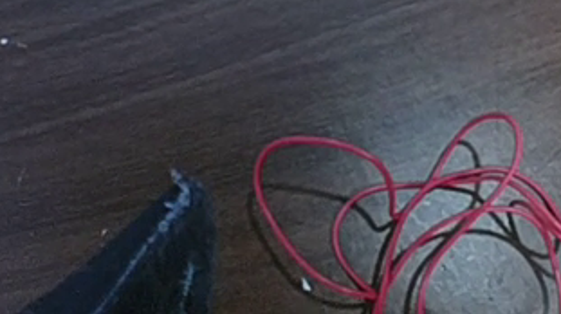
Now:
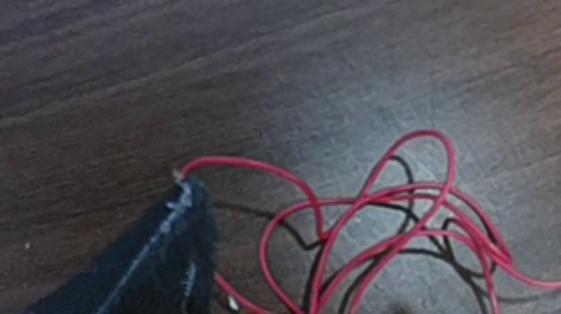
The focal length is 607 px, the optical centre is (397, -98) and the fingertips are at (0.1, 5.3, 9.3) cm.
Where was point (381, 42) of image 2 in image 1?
[448, 34]
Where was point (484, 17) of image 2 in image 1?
[545, 9]
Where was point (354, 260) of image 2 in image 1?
[420, 240]
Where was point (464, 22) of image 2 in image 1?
[526, 14]
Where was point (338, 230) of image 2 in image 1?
[407, 212]
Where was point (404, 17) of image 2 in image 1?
[469, 10]
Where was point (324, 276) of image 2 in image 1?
[393, 256]
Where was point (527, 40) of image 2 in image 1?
out of view
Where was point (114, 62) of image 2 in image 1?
[190, 55]
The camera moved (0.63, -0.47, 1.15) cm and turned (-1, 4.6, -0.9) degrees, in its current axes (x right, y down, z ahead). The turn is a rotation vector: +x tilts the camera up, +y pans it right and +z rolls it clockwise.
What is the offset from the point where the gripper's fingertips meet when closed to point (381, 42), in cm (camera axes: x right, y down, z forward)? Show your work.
Same point in image 1: (448, 34)
Lens distortion: small
With the camera's turn undone = (448, 34) rotated by (1, -4.6, 0.9) degrees = (397, 23)
Disparity in y = 23 − 42 = -19 px
Pixels from centre = 23 − (-98) = 121 px
Depth = (focal length × move down − pixels from centre × move ahead) / disparity = (607 × (-0.47) − 121 × 1.15) / (-19) = (-285.29 − 139.15) / (-19) = -424.44 / (-19) = 22.3 cm
Right of the camera = (x − centre x) × depth / focal length = (381 − 397) × 22.3 / 607 = -0.6 cm
Down from the camera = (y − centre y) × depth / focal length = (42 − (-98)) × 22.3 / 607 = 5.1 cm
Offset = (right, down, depth) − fingertips = (-0.6, 5.1, 22.3) − (0.1, 5.3, 9.3) = (-0.7, -0.2, 13.0) cm
Between the fingers? no
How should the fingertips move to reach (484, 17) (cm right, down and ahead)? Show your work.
Same point in image 1: (545, 9)
Lens distortion: too large to triangulate
Estimated depth ≈ 23.4 cm
Right of the camera = (x − centre x) × depth / focal length = (484 − 397) × 23.4 / 607 = 3.4 cm
Down from the camera = (y − centre y) × depth / focal length = (17 − (-98)) × 23.4 / 607 = 4.4 cm
Offset = (right, down, depth) − fingertips = (3.4, 4.4, 23.4) − (0.1, 5.3, 9.3) = (3.3, -0.9, 14.1) cm
Between the fingers? no
